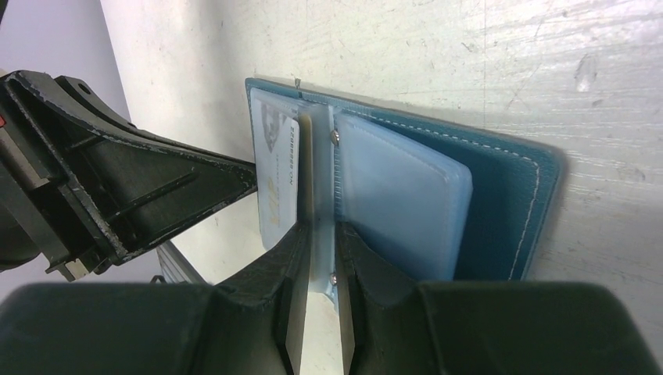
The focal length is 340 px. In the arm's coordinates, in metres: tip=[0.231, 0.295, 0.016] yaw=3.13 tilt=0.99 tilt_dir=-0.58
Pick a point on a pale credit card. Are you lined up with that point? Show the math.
Pale credit card: at (274, 126)
Spot straight below the gripper: (322, 228)
Offset right in the image ≈ -0.031 m
Offset up in the image ≈ 0.040 m
Image right, in the arm's axes = (cos(yaw), sin(yaw)) = (cos(3.13), sin(3.13)) = (-1.000, 0.012)
Image up, in the arm's axes = (-sin(yaw), cos(yaw)) = (-0.012, -1.000)
Move = offset right × image right + offset up × image up = -0.031 × (-1.000, 0.012) + 0.040 × (-0.012, -1.000) = (0.031, -0.040) m
New position = tip + move = (0.231, 0.295) + (0.031, -0.040) = (0.262, 0.255) m
Length of the move = √(0.031² + (-0.040)²) = 0.051 m
Lined up (within 0.02 m)? 0.051 ≥ 0.02, so no
